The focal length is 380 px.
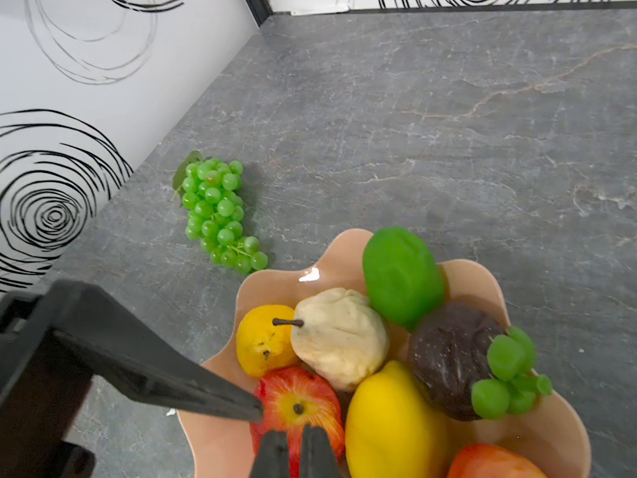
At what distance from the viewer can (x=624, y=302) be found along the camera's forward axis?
27.8 cm

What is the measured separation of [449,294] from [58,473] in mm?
231

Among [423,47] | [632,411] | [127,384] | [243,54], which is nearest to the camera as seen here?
[127,384]

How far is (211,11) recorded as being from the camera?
2.317 feet

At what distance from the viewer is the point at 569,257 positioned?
306 millimetres

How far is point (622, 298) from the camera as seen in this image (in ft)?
0.921

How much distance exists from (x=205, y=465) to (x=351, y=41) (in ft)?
1.782

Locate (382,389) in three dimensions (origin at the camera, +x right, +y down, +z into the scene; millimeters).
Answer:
(38, 86, 241)

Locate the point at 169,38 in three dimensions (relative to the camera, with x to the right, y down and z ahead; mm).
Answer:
(-272, -339, 664)

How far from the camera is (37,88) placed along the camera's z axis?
21.38 inches

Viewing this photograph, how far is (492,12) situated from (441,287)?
40.0 cm

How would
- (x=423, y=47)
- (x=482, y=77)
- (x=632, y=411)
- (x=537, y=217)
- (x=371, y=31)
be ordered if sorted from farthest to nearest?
(x=371, y=31) > (x=423, y=47) > (x=482, y=77) > (x=537, y=217) > (x=632, y=411)

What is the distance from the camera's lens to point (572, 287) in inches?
11.62

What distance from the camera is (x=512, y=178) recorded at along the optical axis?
359 mm

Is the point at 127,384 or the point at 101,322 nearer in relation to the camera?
the point at 101,322

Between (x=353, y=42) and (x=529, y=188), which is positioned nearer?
(x=529, y=188)

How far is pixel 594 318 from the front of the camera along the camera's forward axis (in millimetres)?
280

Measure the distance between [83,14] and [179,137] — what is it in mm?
222

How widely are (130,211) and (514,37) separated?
1.817 ft

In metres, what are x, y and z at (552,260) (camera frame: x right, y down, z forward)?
(0.179, 0.015, 0.310)

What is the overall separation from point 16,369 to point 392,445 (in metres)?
0.187

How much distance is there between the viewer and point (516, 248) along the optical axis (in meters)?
0.324
